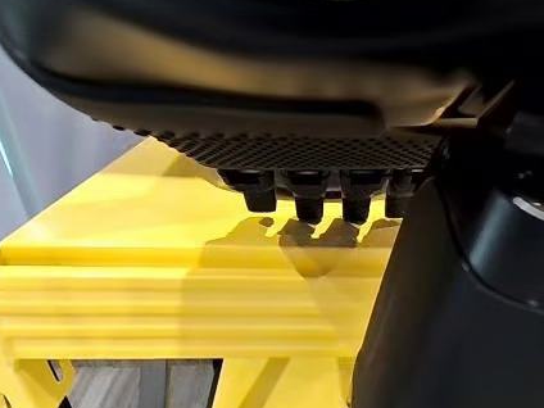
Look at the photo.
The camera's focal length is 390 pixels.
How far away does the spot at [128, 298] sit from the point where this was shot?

Roughly 19.0 centimeters.

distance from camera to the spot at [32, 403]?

Roughly 22.8 centimeters.

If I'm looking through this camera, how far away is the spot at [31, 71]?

Roughly 6.1 centimeters.

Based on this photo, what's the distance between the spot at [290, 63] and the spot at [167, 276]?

Roughly 15.0 centimeters.

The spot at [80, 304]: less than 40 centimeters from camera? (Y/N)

Y.

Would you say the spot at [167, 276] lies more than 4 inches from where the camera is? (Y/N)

Y.

